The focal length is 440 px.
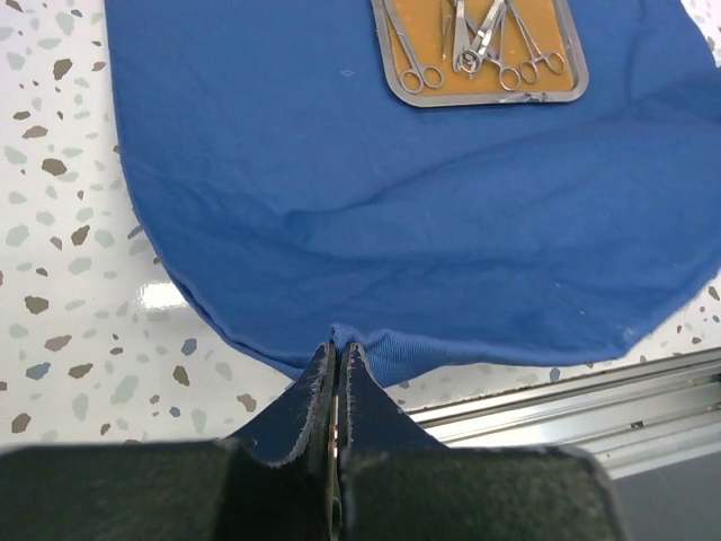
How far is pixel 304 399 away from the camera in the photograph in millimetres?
94

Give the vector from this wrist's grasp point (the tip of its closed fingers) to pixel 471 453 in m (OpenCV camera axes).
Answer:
(0.016, -0.011, -0.115)

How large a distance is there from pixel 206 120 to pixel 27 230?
18.9cm

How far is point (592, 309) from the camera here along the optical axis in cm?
43.0

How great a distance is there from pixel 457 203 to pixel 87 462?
1.448 ft

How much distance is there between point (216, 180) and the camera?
16.72 inches

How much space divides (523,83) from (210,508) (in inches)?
22.75

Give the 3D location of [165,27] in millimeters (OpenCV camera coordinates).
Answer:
(-208, -253, 445)

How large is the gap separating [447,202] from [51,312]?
1.241 feet

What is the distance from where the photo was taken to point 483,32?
0.516m

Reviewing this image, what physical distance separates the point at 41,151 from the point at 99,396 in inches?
9.09

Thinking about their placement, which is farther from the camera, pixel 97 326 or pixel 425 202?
pixel 425 202

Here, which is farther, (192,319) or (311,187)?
(311,187)

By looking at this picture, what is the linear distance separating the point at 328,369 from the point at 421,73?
1.490 ft

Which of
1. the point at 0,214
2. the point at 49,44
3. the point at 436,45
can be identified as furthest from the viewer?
the point at 436,45

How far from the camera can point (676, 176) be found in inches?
19.69

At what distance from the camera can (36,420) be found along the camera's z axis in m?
0.358

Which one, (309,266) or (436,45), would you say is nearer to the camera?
(309,266)

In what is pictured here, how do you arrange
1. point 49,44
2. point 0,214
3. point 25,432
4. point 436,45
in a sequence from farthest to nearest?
1. point 436,45
2. point 49,44
3. point 0,214
4. point 25,432

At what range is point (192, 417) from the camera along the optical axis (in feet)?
1.256

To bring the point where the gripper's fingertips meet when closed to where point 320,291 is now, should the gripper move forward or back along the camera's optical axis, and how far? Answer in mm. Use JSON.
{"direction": "forward", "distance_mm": 248}

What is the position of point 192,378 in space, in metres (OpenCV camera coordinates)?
(-0.156, 0.092, 0.389)

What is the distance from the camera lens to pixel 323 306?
15.36 inches

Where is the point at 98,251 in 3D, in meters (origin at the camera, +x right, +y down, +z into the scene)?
(-0.243, -0.020, 0.394)

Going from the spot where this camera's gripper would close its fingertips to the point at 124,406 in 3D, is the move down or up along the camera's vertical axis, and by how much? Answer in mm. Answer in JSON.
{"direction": "down", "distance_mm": 89}

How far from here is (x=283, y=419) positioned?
0.276 feet

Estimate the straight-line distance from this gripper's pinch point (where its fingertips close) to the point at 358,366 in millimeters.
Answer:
31
